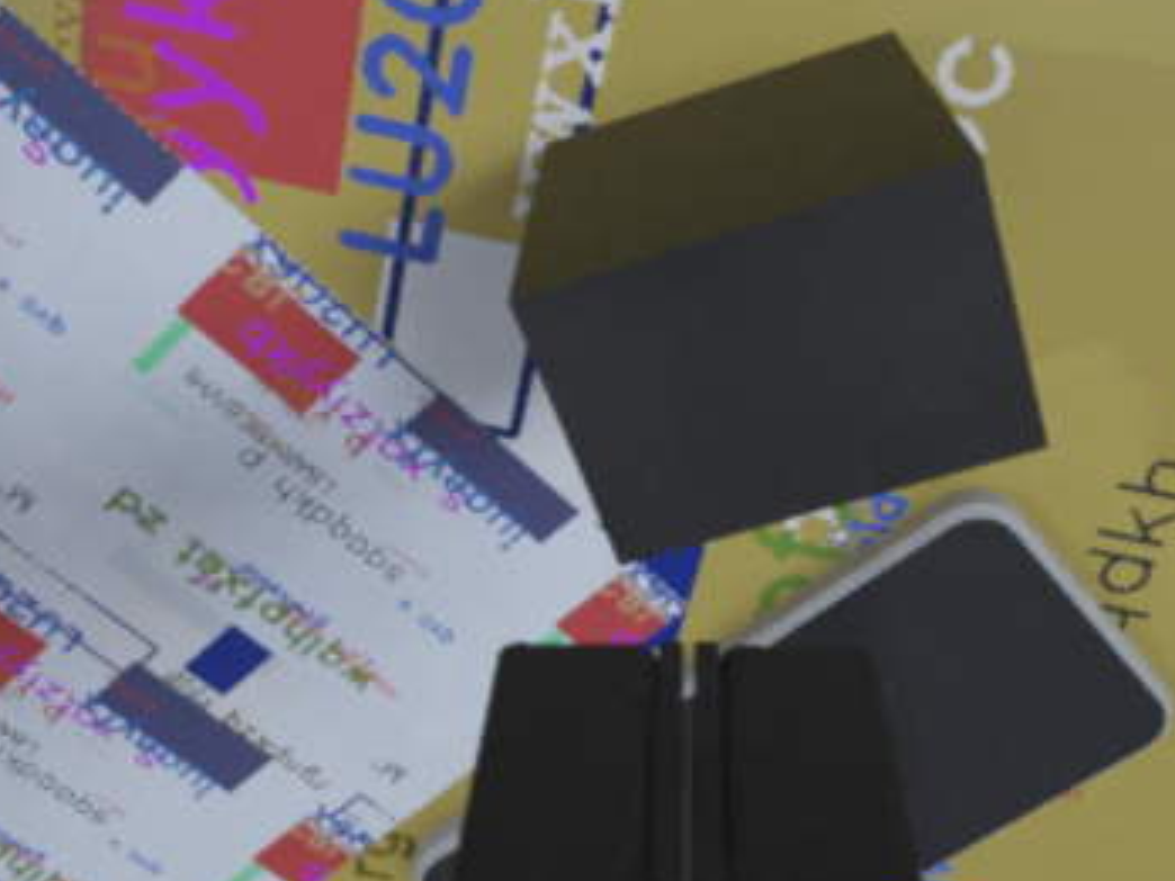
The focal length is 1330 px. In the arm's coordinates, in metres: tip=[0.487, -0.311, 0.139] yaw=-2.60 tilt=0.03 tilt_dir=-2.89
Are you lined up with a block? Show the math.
Block: pixel (771, 302)
Going straight down, the gripper lands at: (678, 412)
Offset right in the image: about 0.011 m
Offset up in the image: about 0.014 m
Image right, in the arm's axes = (cos(yaw), sin(yaw)) = (cos(-2.60), sin(-2.60)) = (-0.857, -0.516)
Image up, in the arm's axes = (-sin(yaw), cos(yaw)) = (0.516, -0.857)
Move = offset right * image right + offset up * image up = 0.011 * (-0.857, -0.516) + 0.014 * (0.516, -0.857) = (-0.002, -0.018) m
New position = tip + move = (0.487, -0.311) + (-0.002, -0.018) = (0.485, -0.329) m
Distance to move = sqrt((-0.002)^2 + (-0.018)^2) = 0.018 m
Lined up (within 0.02 m)? 0.018 < 0.02, so yes
